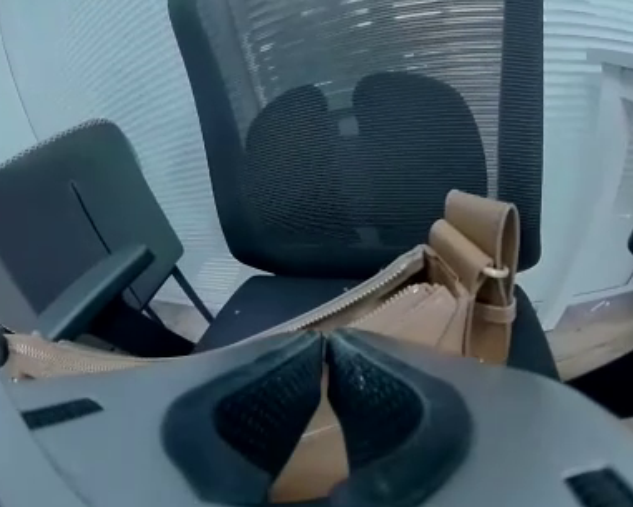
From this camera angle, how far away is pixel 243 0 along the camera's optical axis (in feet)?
0.743

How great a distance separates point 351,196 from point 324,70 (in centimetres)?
16.1

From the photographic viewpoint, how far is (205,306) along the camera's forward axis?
0.813 meters

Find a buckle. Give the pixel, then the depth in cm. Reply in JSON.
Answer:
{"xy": [495, 270], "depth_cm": 11.1}

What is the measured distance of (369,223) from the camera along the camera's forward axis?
330mm

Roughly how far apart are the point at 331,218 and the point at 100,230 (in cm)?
42.6

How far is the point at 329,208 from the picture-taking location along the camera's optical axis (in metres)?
0.334

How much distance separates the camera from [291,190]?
334 millimetres

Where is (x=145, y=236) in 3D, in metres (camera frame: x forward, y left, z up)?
(0.509, 0.386, 0.024)

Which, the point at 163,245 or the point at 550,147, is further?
the point at 163,245

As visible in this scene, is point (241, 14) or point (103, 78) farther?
point (103, 78)

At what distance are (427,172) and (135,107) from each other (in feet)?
2.361

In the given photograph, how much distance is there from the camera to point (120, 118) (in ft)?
1.769

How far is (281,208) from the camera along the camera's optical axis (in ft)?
1.165

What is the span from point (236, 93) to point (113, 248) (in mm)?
387

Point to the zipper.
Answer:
[358, 291]

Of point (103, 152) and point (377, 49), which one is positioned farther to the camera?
point (103, 152)

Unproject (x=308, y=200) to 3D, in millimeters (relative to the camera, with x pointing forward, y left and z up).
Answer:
(336, 12, 72)

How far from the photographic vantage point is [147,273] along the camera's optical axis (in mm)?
544
